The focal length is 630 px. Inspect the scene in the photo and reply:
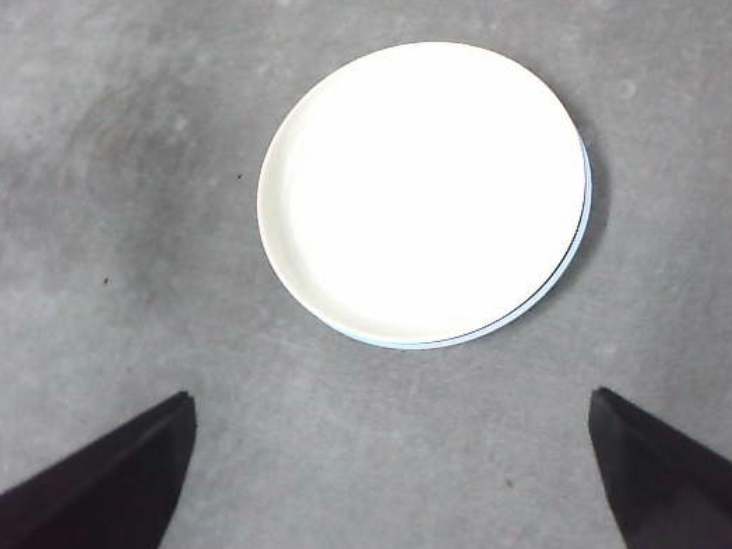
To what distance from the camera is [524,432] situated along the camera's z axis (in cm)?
34.2

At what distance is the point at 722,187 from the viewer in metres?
0.359

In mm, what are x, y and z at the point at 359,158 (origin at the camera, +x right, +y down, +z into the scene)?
(-4, -80, 432)

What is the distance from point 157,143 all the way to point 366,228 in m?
0.200

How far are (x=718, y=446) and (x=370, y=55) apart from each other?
321 millimetres

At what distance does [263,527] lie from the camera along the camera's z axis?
0.365 meters

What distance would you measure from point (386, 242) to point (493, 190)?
76mm

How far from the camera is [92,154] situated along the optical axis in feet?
1.697

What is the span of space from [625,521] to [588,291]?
26.9 cm

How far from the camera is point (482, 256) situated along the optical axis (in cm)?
38.4

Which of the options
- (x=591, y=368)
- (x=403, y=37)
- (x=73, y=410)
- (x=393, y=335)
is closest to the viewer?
(x=591, y=368)

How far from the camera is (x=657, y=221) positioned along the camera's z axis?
0.364 metres

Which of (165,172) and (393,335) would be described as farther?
(165,172)

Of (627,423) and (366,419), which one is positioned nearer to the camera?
(627,423)

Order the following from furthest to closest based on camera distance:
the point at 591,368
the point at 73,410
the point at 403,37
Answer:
the point at 403,37 → the point at 73,410 → the point at 591,368

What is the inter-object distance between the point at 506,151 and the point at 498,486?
0.674 feet

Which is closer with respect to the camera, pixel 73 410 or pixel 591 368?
pixel 591 368

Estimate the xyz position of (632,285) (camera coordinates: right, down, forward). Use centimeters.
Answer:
(15.2, 0.6, 35.4)

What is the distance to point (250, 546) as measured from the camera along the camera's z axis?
1.192ft

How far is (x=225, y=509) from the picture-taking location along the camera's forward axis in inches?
14.80

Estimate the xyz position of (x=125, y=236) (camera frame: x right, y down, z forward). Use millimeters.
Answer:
(-178, -28, 475)

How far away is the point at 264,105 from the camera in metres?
0.485

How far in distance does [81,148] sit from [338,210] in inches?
9.58
